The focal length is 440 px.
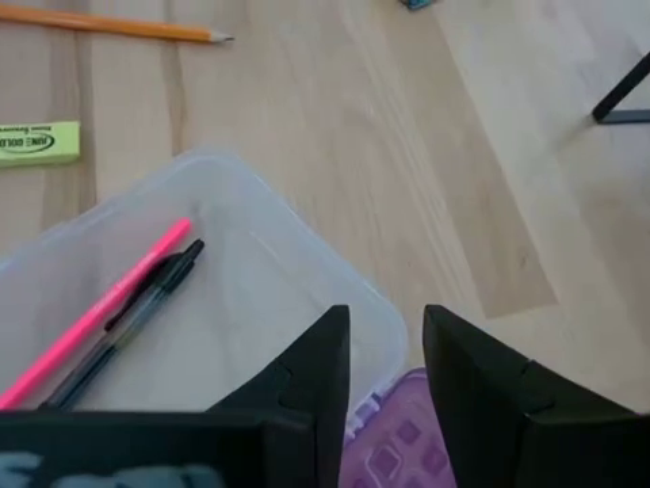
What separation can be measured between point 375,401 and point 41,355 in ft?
0.467

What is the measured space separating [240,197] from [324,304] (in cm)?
7.1

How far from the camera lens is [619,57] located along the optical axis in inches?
13.87

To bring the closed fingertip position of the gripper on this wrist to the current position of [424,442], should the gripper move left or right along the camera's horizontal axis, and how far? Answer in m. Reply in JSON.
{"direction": "right", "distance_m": 0.029}

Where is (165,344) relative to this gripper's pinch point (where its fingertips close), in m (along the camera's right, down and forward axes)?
(-0.084, 0.025, 0.085)

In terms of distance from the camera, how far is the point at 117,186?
0.727 ft

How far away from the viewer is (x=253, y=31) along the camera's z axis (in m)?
0.283

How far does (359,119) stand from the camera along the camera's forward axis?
270 millimetres

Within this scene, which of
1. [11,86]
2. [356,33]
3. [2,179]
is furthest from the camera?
[356,33]

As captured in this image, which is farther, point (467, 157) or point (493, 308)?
point (467, 157)

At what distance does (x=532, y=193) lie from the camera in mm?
274

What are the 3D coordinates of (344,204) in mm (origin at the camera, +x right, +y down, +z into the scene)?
(11, -22, 243)

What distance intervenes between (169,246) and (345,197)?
0.314 feet

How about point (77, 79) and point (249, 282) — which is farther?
point (77, 79)

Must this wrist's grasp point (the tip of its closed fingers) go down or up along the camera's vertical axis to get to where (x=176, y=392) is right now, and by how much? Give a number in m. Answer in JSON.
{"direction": "down", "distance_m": 0.043}

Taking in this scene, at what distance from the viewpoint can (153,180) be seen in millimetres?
226

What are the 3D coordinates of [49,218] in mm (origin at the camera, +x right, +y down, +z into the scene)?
(-128, -12, 208)

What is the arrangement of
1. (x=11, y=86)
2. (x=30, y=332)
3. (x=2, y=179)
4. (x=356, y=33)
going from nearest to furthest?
(x=30, y=332) < (x=2, y=179) < (x=11, y=86) < (x=356, y=33)

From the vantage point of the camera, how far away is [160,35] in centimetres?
26.5

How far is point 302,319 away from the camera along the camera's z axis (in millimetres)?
210

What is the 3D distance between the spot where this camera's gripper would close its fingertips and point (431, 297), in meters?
0.128

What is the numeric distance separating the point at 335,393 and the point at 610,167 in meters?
0.310

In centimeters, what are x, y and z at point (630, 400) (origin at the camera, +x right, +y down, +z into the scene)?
(16.4, 8.4, 22.6)

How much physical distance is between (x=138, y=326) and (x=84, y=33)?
7.03 inches

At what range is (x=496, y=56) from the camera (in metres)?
0.321

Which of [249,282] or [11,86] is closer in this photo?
[249,282]

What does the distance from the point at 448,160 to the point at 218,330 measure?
6.68 inches
